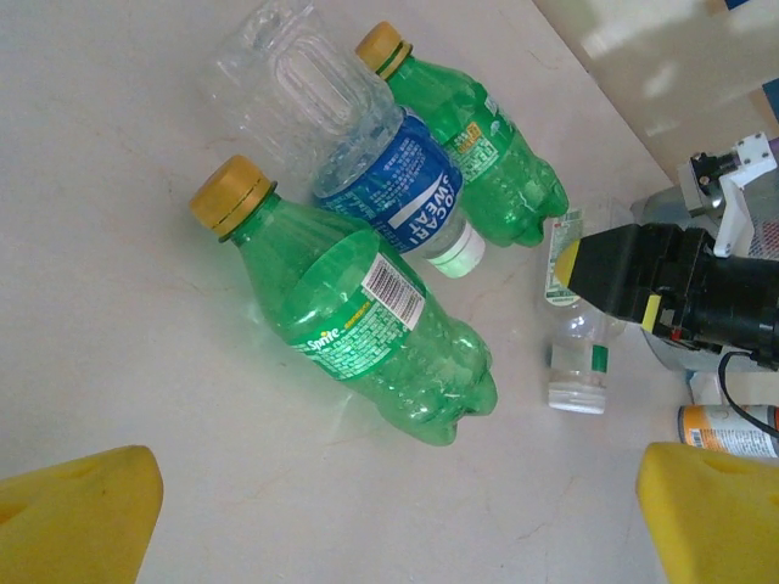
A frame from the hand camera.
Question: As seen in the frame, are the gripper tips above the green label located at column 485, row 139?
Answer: no

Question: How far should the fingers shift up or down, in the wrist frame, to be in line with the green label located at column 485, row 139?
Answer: 3.3 cm up

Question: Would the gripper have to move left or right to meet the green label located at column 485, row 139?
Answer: right

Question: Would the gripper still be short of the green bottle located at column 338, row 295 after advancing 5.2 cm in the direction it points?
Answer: yes

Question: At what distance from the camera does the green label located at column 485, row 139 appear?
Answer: 26.8 cm

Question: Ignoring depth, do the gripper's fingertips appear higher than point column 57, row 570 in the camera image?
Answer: yes

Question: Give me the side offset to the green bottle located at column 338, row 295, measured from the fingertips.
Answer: 2.2 cm left

